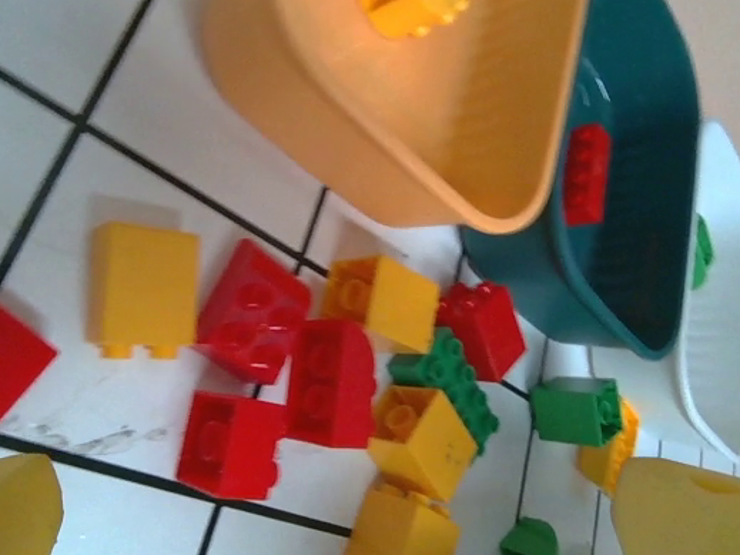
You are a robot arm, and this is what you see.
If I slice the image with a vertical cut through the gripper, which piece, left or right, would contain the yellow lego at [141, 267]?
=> left
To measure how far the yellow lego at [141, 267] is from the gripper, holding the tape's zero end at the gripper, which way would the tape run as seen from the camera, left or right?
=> left
